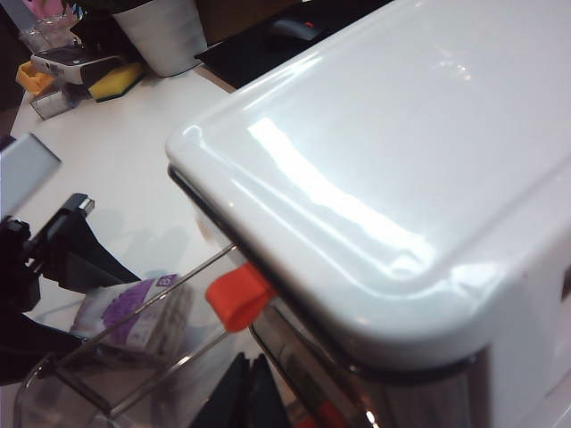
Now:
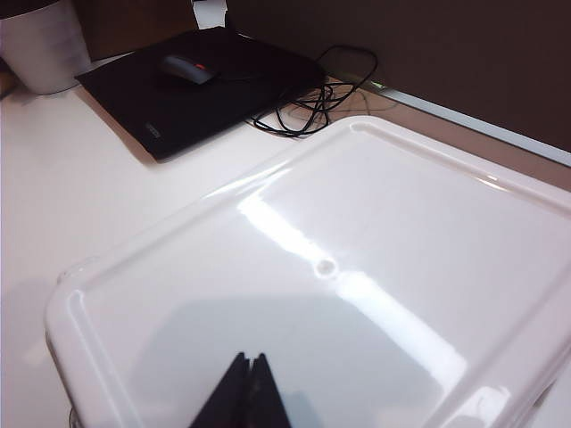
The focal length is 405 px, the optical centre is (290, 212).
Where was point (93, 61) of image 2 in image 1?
[208, 46]
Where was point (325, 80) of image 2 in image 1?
hidden
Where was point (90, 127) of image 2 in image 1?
[210, 94]
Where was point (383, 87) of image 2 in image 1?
hidden
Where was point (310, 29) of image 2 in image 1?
out of view
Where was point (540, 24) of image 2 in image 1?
out of view
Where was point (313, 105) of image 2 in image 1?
hidden
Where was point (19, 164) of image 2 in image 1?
[153, 128]
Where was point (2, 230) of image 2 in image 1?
[144, 176]
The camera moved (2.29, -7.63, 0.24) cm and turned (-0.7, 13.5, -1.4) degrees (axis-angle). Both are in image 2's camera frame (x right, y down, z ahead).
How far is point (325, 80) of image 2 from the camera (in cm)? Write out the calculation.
In image 1: hidden, so can't triangulate
Estimated depth ≈ 58.6 cm
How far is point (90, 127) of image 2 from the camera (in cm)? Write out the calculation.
In image 1: (210, 94)
Lens distortion: small
Corrected for the turn = (210, 94) rotated by (0.7, -13.5, 1.4) degrees = (107, 76)
Parallax in y = 76 − 127 = -51 px
Pixels from centre = 76 − 212 = -136 px
Depth = (focal length × move down − pixels from centre × move ahead) / parallax = (405 × (-7.63) − (-136) × 0.24) / (-51) = (-3090.15 − (-32.64)) / (-51) = -3057.51 / (-51) = 60.0 cm
